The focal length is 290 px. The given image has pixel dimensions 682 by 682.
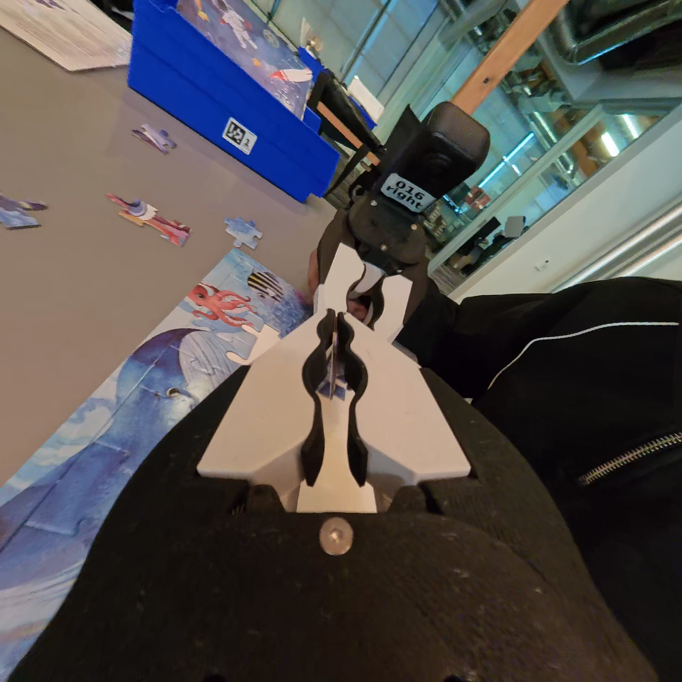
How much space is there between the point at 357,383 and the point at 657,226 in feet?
11.599

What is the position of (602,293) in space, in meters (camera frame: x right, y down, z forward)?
(0.289, -0.052, 0.316)

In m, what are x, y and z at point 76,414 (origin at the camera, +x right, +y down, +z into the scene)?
(-0.124, 0.034, 0.134)

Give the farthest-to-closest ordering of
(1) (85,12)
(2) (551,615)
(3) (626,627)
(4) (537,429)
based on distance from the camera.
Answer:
(1) (85,12)
(4) (537,429)
(3) (626,627)
(2) (551,615)

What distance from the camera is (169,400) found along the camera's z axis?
0.163 m

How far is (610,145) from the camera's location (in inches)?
130.91

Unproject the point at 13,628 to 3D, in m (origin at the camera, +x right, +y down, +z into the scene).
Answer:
(-0.104, 0.092, 0.091)

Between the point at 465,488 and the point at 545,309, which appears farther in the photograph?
the point at 545,309

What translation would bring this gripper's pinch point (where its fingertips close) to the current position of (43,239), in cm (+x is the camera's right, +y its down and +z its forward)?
(-18.1, -4.8, 2.2)

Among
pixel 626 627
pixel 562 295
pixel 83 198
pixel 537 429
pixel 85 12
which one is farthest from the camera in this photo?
pixel 85 12

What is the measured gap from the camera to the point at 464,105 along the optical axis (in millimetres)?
2282

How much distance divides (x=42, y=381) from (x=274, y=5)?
6.823 m

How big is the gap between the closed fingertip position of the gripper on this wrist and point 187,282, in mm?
146

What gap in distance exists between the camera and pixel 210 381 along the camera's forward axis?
187 millimetres

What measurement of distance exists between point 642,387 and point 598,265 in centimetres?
317.8

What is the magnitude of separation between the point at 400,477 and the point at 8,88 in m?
0.404

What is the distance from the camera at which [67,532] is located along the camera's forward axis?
11.0cm

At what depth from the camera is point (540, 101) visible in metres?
4.434

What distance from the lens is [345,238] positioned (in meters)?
0.221

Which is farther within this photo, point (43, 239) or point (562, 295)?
point (562, 295)

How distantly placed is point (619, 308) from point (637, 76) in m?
4.296

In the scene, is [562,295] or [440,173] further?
[562,295]

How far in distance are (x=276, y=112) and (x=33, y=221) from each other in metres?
0.349

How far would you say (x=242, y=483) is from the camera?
6.3 centimetres

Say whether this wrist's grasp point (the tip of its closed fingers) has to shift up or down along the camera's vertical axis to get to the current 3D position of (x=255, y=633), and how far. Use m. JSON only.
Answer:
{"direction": "down", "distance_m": 0.055}

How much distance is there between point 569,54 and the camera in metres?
2.890

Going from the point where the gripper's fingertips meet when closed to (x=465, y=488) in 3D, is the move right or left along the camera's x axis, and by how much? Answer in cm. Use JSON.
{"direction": "right", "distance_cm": 2.7}
